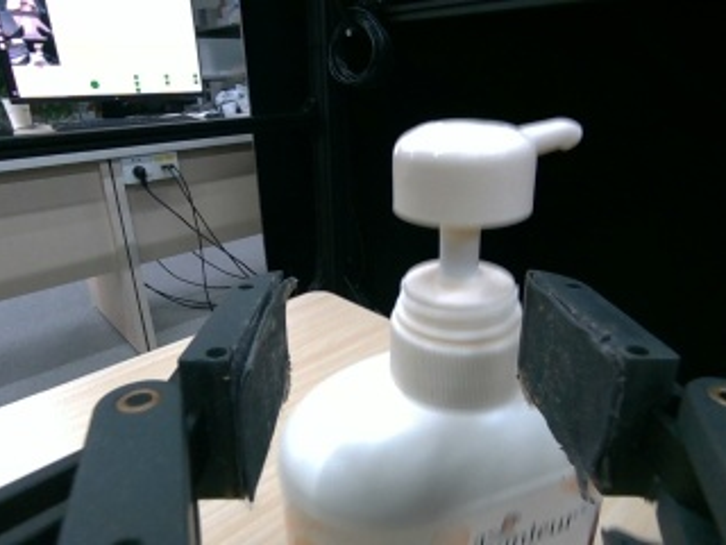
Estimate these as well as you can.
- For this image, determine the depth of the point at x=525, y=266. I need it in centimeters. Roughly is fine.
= 116
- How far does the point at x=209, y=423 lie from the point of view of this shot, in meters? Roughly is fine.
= 0.07
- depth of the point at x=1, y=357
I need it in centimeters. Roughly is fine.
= 169
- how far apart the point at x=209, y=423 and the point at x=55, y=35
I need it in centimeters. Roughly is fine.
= 186
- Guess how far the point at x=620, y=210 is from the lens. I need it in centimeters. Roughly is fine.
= 98
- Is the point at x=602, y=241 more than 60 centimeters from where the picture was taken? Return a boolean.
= True
